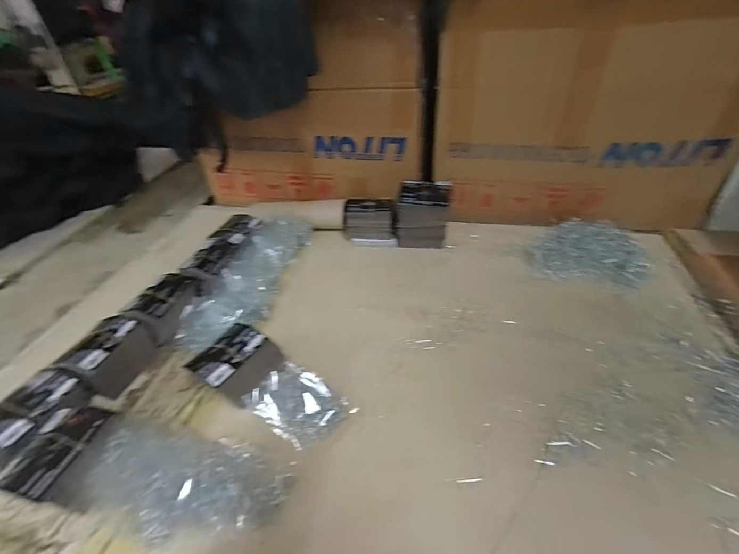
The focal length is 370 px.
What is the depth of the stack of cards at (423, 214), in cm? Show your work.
Edge pixels: (422, 181), (422, 248)
True size ~ 14.5 cm
Size in pixels = 248 - 181 = 67 px
Depth = focal length * true size / size in pixels = 370 * 14.5 / 67 = 80.1 cm
